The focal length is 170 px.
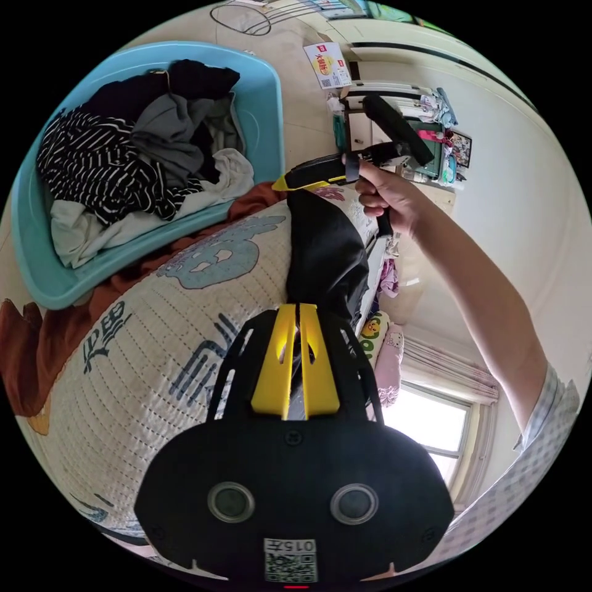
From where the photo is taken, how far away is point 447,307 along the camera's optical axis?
2.029 meters

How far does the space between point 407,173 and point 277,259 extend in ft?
6.210

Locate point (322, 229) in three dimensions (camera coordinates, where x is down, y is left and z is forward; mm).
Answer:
(-101, -35, 226)

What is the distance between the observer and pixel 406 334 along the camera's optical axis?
241.6cm

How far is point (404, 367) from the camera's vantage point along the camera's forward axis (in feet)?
6.649

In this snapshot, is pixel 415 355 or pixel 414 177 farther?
pixel 415 355

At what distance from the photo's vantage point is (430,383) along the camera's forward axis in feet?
5.877

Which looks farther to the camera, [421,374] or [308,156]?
[421,374]

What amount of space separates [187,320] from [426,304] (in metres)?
2.937

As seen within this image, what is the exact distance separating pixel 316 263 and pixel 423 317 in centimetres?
296.1

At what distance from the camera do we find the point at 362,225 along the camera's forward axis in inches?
18.36

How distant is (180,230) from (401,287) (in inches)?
101.84

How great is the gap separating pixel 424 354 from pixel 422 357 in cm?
6.6

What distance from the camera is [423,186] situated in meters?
1.263

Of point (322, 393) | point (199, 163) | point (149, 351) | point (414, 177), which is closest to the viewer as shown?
point (322, 393)

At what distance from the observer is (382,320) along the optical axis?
192.8cm

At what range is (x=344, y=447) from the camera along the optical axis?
4.2 cm

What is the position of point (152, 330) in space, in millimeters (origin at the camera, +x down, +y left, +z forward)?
(22, 114, 107)

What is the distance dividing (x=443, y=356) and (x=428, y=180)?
234.1 centimetres

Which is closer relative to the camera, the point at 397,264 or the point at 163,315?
the point at 163,315

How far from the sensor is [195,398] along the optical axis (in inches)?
4.45

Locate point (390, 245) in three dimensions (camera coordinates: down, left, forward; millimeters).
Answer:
(-535, -892, 1462)

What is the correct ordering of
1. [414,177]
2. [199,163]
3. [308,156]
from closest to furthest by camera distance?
1. [199,163]
2. [308,156]
3. [414,177]
